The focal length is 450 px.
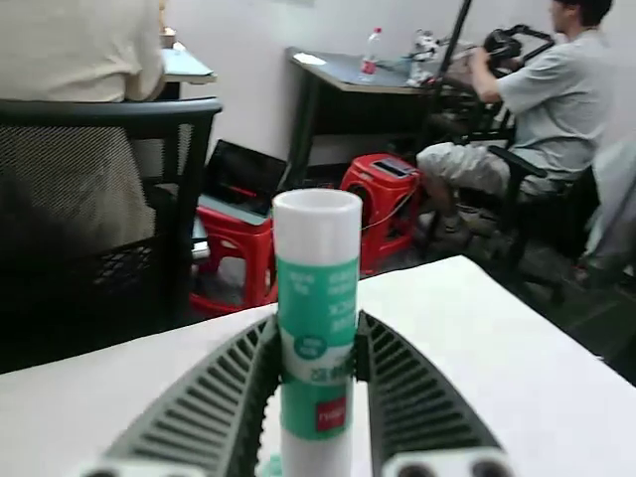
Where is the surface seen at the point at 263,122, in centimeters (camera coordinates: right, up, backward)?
(-29.6, 63.6, -243.7)

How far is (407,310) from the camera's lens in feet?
2.151

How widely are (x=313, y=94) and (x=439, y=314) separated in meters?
1.854

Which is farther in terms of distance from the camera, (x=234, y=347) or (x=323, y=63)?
(x=323, y=63)

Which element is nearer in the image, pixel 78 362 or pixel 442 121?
pixel 78 362

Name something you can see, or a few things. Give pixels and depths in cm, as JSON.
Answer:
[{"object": "black chair", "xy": [99, 209], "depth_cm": 68.2}]

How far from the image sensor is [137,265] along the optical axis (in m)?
0.769

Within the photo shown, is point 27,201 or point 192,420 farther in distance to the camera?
point 27,201

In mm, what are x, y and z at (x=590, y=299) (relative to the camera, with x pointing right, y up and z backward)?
(1384, -303, -2291)

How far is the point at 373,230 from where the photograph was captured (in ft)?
6.469

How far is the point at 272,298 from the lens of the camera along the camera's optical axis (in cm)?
158.1

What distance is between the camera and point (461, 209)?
2.180m

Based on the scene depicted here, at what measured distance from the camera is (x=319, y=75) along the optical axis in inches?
82.52

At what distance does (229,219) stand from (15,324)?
2.465ft

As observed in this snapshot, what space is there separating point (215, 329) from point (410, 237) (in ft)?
5.630

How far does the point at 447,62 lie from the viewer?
2142mm

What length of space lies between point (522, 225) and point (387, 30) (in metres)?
1.414

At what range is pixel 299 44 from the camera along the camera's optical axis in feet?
7.699
